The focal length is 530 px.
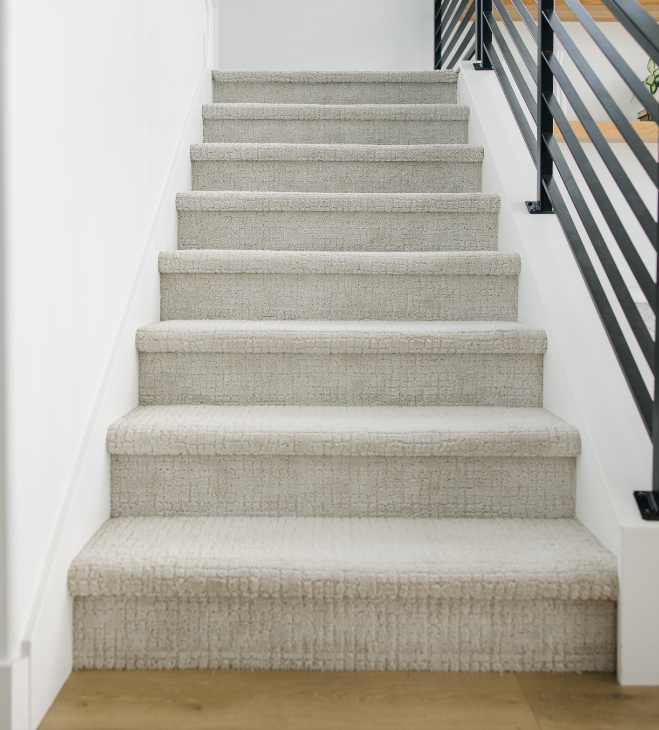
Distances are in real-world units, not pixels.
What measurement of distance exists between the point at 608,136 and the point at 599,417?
2.46 metres

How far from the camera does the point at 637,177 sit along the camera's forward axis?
3049 mm

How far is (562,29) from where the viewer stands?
4.09 ft

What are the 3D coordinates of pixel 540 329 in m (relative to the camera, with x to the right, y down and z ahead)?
(0.46, -0.08, 1.15)

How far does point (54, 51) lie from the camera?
2.56 feet

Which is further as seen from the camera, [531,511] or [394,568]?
[531,511]

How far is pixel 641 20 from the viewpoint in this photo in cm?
84

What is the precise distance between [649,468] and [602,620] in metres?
0.25

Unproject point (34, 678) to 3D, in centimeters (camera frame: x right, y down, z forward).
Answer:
(-40, 42, 71)

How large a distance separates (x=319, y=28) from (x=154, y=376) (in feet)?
9.08

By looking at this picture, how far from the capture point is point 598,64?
308 centimetres

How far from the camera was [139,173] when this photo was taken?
3.94 ft

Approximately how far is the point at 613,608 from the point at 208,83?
2100 mm

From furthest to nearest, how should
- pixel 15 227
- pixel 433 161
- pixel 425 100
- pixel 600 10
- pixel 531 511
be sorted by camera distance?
1. pixel 600 10
2. pixel 425 100
3. pixel 433 161
4. pixel 531 511
5. pixel 15 227

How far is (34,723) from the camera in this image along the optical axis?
27.9 inches

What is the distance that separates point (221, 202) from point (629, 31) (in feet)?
3.31

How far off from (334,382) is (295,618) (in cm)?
48

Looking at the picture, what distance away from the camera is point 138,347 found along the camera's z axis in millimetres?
1126

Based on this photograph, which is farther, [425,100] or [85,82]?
[425,100]

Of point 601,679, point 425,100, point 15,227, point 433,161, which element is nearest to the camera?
point 15,227

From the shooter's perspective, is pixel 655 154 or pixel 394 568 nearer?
pixel 394 568

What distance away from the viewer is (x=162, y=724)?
2.36 feet

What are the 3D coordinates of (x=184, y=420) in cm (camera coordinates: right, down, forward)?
(-28, 11, 101)
